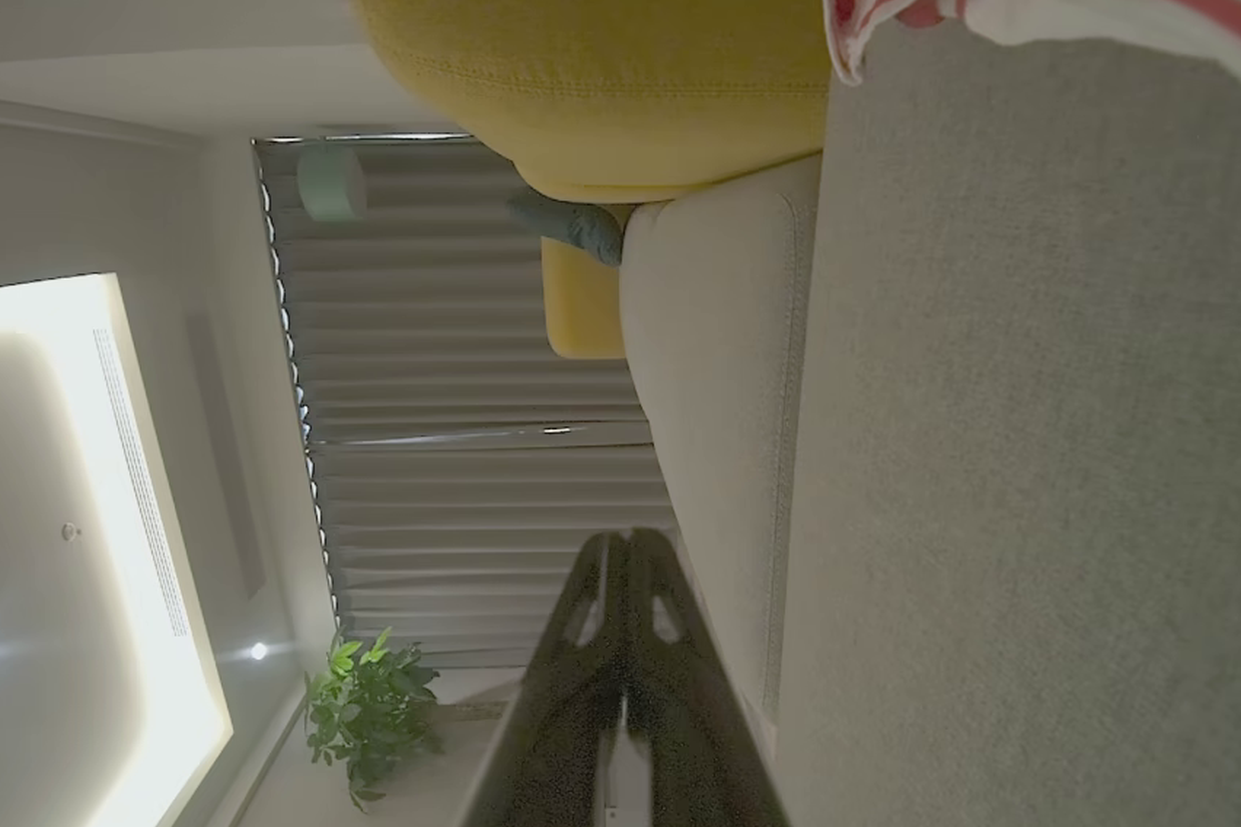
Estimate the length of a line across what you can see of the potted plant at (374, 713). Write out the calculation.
True size: about 69.3 cm
Edges: (328, 655), (411, 760)
Size in the image = sqrt((411 - 328)^2 + (760 - 655)^2) = 134 px
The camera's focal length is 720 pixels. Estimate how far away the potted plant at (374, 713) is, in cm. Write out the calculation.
Distance = focal length * true size / size in the image = 720 * 69.3 / 134 = 372.4 cm
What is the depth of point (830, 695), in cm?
34.5
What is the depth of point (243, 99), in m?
2.275
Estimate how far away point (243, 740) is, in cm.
381.2
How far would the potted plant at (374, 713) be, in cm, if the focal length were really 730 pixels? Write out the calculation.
Distance = focal length * true size / size in the image = 730 * 69.3 / 134 = 377.5 cm
